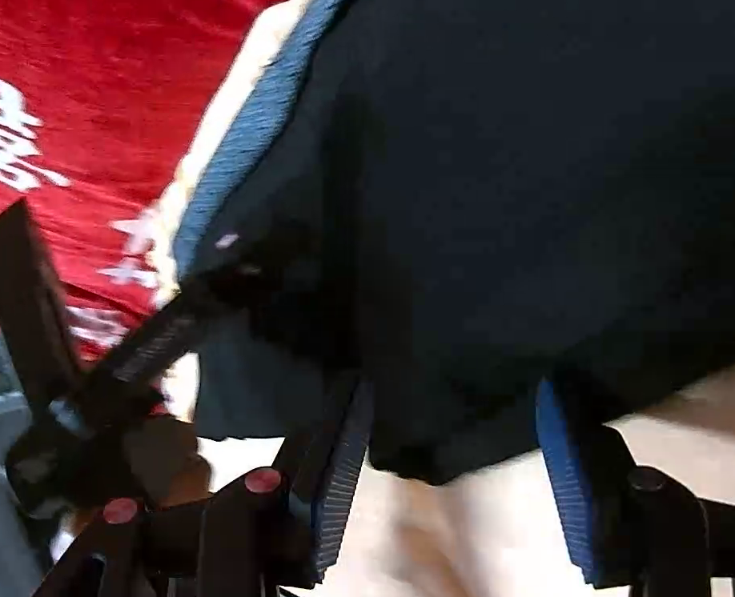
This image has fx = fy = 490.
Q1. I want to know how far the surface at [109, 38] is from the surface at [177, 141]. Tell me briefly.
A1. 13.7cm or so.

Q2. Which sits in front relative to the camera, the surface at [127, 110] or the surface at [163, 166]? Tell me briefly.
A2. Going with the surface at [127, 110].

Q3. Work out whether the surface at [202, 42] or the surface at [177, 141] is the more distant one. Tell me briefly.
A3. The more distant is the surface at [177, 141].

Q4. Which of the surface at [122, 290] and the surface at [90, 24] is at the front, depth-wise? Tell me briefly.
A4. The nearer one is the surface at [90, 24].

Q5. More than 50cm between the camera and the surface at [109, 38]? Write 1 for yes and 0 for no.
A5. 0

